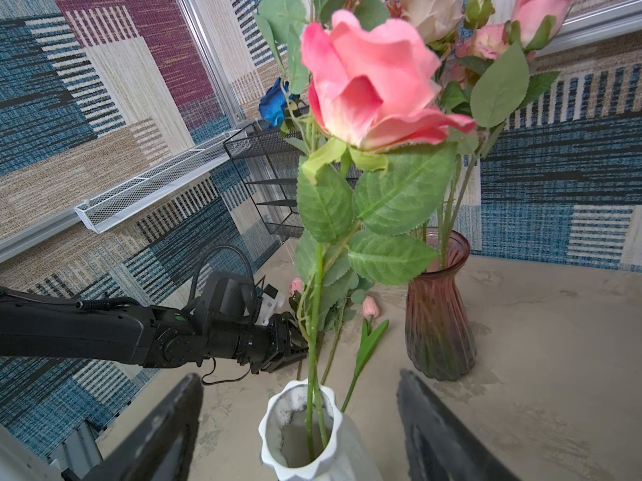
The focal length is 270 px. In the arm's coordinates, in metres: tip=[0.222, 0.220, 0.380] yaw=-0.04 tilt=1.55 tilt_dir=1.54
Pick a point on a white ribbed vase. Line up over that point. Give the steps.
White ribbed vase: at (302, 433)
Spot straight below the gripper: below the image
Offset right in the image ≈ -0.056 m
Offset up in the image ≈ 0.079 m
Image right, in the arm's axes = (cos(yaw), sin(yaw)) = (cos(-0.04), sin(-0.04)) = (0.999, -0.040)
Image up, in the arm's axes = (-sin(yaw), cos(yaw)) = (0.040, 0.999)
Move = offset right * image right + offset up * image up = -0.056 * (0.999, -0.040) + 0.079 * (0.040, 0.999) = (-0.053, 0.081) m
Goal = tip + move = (0.222, 0.220) + (-0.053, 0.081) = (0.169, 0.301) m
Length of the move = sqrt((-0.053)^2 + 0.081^2) = 0.097 m
Lined up before moving (within 0.02 m)? 0.097 >= 0.02, so no
